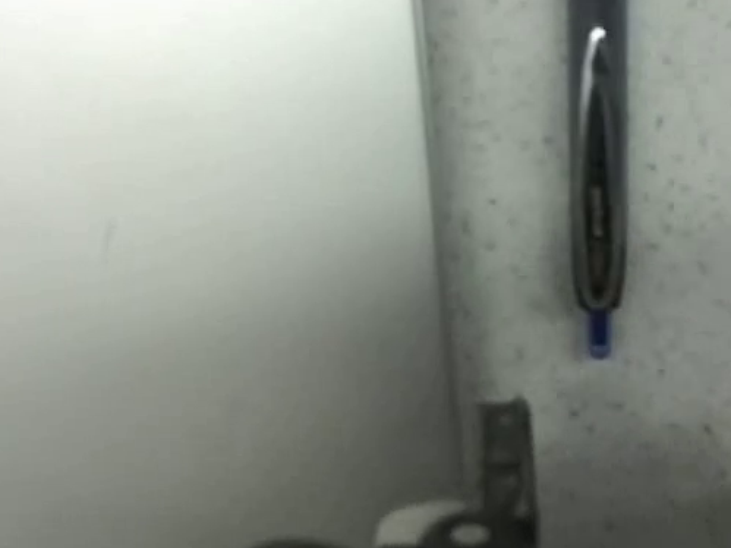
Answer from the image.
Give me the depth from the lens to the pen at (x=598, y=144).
About 7.5 inches

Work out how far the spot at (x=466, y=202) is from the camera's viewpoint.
About 7.8 inches

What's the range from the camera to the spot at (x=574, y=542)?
About 8.5 inches

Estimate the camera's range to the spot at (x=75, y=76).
About 7.4 inches

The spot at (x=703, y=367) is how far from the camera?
About 8.0 inches

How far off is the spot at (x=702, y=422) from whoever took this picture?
About 8.1 inches

